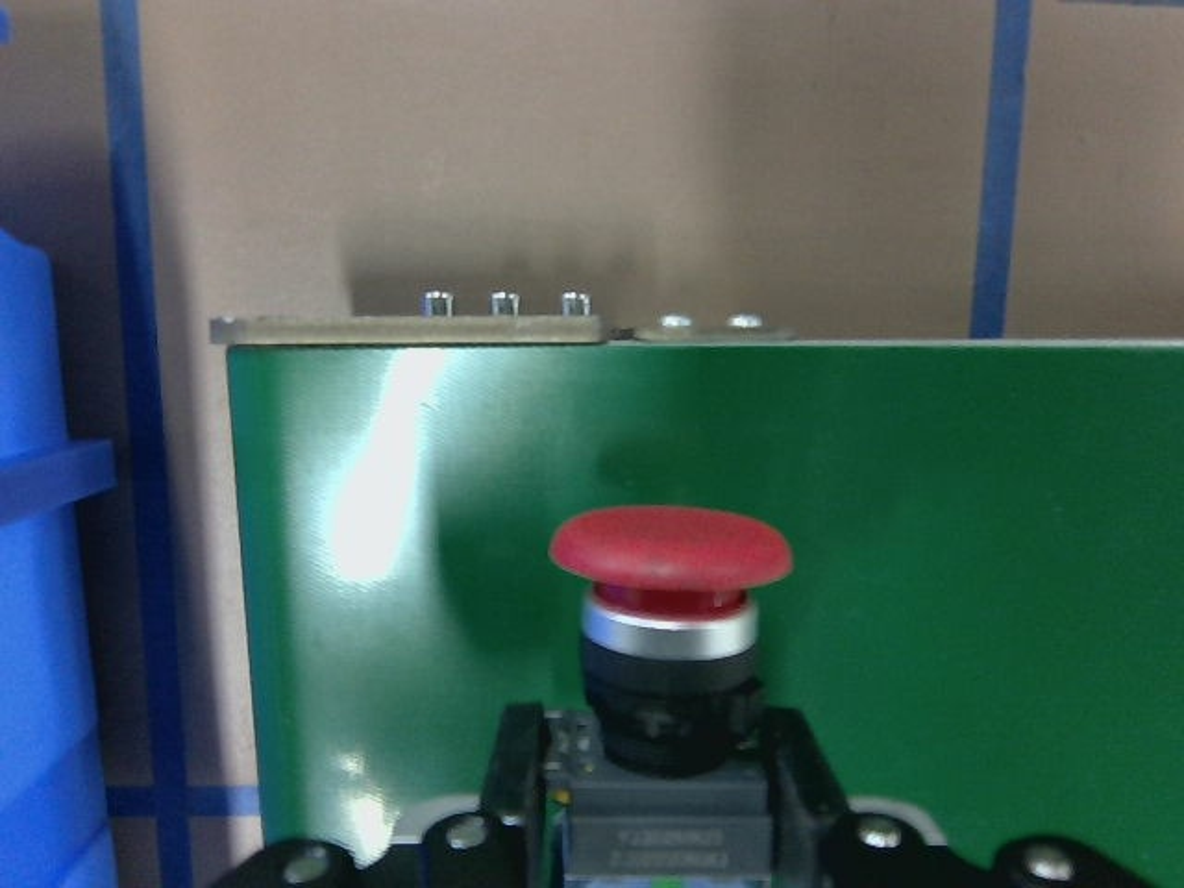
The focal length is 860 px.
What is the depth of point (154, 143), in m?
0.23
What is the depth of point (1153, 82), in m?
0.24
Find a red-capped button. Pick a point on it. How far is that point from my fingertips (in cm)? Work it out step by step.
Where the fingertips would meet: pixel (663, 755), depth ≈ 16.0 cm
Red-capped button: pixel (655, 559), depth ≈ 14.0 cm
Forward = object depth - fingertip depth = 14.0 - 16.0 = -2.0 cm
Right of the fingertips ≈ -0.3 cm
Down from the fingertips ≈ -3.9 cm
Straight-line distance = √(forward² + right² + down²) = √((-2.0)² + (-0.3)² + (-3.9)²) = 4.4 cm
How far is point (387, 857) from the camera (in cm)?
11.5
